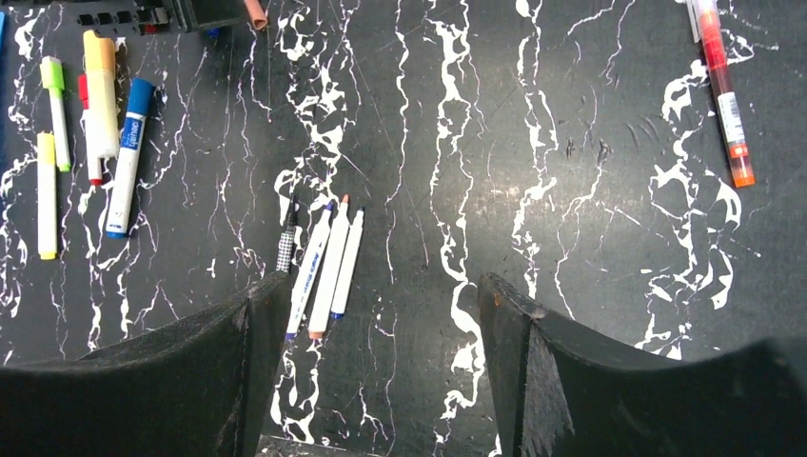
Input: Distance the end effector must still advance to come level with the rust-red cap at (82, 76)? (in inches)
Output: 11.1 inches
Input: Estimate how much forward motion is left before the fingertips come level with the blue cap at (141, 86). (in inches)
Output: 10.0 inches
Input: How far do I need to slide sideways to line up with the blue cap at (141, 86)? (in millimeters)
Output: 222 millimeters to the left
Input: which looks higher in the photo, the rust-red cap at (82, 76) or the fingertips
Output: the rust-red cap at (82, 76)
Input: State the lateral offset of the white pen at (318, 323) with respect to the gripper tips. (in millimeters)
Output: 57 millimeters to the left
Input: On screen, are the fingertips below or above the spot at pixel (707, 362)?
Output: above
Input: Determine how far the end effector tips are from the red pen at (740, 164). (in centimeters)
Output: 24.5 centimeters
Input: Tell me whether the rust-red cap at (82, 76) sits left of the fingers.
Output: yes
